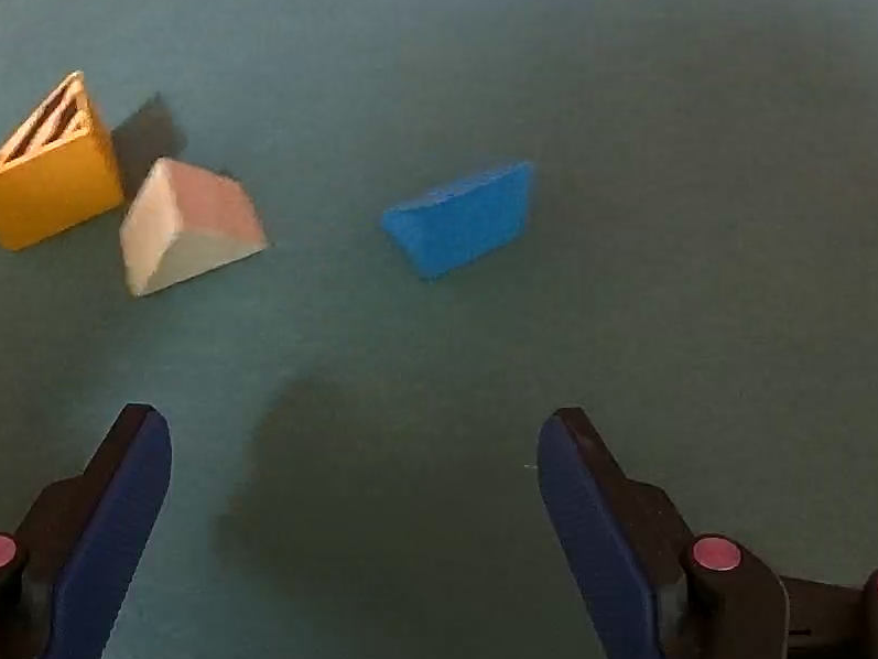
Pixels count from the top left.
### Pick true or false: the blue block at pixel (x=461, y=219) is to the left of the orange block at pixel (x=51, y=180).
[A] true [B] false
[B]

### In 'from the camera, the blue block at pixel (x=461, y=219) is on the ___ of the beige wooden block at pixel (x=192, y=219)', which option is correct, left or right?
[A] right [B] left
[A]

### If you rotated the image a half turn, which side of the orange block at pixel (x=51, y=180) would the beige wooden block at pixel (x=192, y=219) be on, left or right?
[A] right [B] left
[B]

